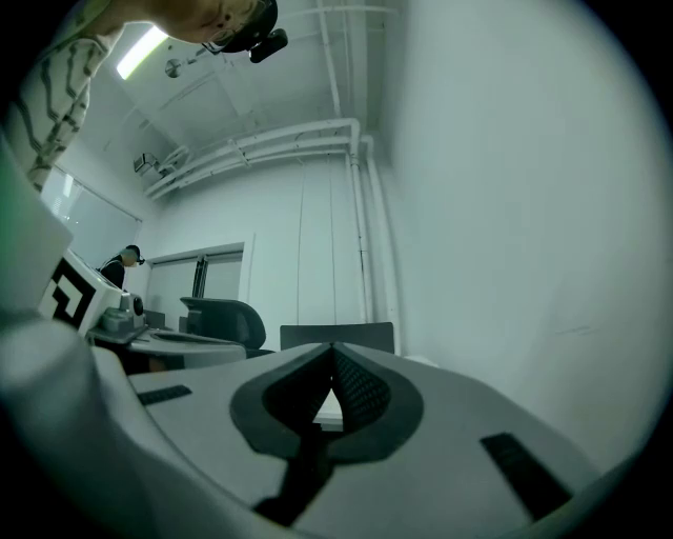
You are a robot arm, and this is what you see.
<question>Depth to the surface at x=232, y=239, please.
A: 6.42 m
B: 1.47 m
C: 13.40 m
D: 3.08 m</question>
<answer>B</answer>
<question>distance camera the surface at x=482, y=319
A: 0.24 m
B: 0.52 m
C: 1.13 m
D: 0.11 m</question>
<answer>B</answer>
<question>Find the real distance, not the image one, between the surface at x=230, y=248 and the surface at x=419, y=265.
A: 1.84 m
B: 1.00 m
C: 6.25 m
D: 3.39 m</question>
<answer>A</answer>
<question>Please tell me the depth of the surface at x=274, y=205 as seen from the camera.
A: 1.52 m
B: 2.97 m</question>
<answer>A</answer>
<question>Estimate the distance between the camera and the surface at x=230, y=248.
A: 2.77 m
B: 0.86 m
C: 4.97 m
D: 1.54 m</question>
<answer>D</answer>
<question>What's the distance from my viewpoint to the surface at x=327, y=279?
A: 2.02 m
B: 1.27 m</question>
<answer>B</answer>
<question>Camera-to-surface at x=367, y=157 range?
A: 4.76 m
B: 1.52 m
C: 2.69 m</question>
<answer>B</answer>
